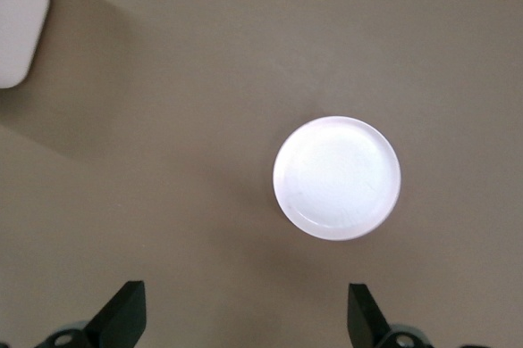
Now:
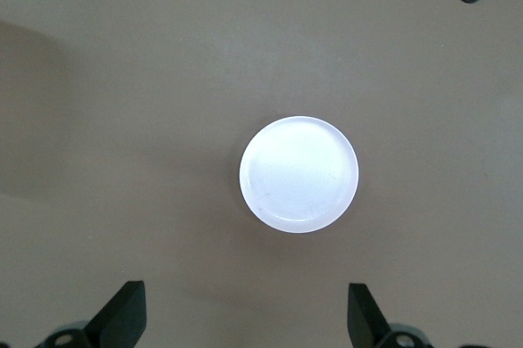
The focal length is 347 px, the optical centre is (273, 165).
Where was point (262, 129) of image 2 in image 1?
[304, 125]
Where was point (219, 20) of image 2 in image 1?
[279, 11]
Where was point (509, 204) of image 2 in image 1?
out of view
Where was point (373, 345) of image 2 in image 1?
on the gripper
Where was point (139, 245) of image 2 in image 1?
[163, 222]
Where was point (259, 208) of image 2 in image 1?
[289, 206]
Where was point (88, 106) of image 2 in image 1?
[140, 78]
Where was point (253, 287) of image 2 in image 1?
[269, 287]
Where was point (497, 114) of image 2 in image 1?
out of view
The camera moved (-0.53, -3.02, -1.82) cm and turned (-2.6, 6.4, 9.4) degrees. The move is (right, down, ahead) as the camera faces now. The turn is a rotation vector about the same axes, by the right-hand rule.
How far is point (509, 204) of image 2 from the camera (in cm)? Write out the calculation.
Same point in image 1: out of view, so can't triangulate
Depth by eye ≈ 57.2 cm
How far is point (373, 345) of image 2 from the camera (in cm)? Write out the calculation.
Same point in image 1: it moves with the camera, so can't triangulate
Depth by eye ≈ 11.3 cm
